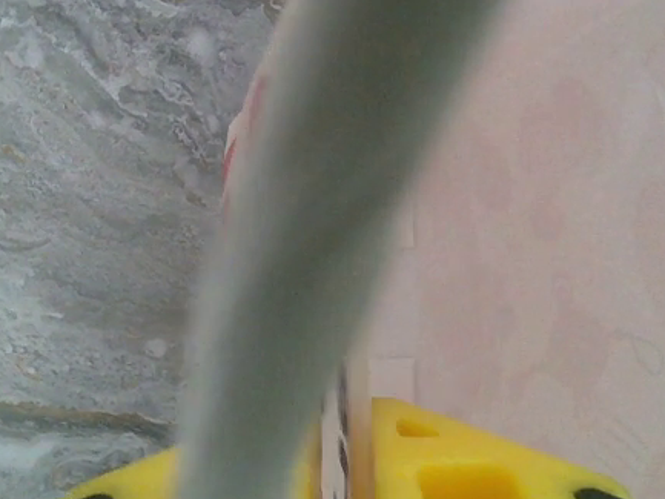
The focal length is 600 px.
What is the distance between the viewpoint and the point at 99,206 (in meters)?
0.321

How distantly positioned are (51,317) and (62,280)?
19mm

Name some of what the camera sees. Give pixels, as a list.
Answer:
- paper bag (599, 218)
- blurred grey strip (323, 142)

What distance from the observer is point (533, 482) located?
2.68 inches

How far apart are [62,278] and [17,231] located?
0.033m

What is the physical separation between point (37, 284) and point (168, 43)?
0.492 ft

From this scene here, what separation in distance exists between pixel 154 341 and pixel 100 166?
0.098 metres

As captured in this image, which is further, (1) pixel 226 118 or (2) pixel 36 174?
(1) pixel 226 118

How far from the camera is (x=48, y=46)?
320 mm

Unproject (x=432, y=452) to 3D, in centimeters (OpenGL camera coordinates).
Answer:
(1.2, -2.4, -7.4)

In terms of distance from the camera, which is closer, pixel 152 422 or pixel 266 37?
pixel 152 422

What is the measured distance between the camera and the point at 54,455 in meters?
0.306

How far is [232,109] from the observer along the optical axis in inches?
13.56

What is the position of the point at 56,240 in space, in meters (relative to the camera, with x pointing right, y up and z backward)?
(-0.144, 0.005, -0.314)

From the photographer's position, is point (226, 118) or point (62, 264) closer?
point (62, 264)

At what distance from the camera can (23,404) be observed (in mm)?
304

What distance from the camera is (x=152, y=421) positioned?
0.320 metres

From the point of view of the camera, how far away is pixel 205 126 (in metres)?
0.339
